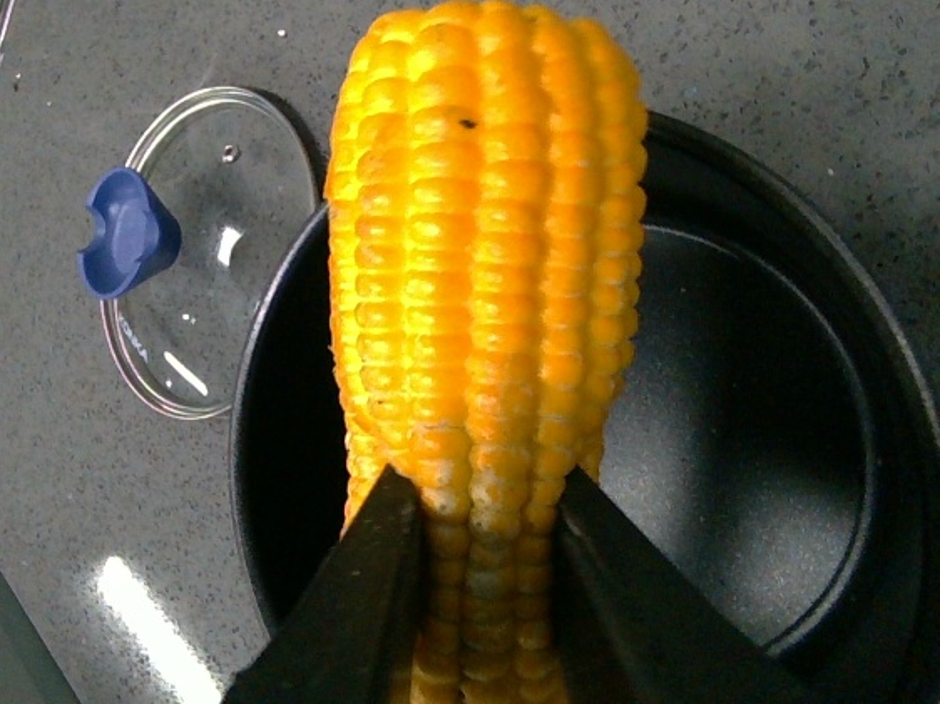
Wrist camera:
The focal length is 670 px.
In a mirror-image copy of this picture, where would the corn seen at (484,194) be relative to the lid seen at (224,161): right or left? Left
Counting pixel columns from the left edge, does the corn seen at (484,194) sit in a lower-numbered column than the lid seen at (224,161)? No
If a background remover erased everything farther away than the nearer of the corn seen at (484,194) and the lid seen at (224,161), would the corn seen at (484,194) be erased? No
If the corn seen at (484,194) were picked up and set down right beside the lid seen at (224,161), would it have moved mostly away from the camera or toward the camera? Away from the camera
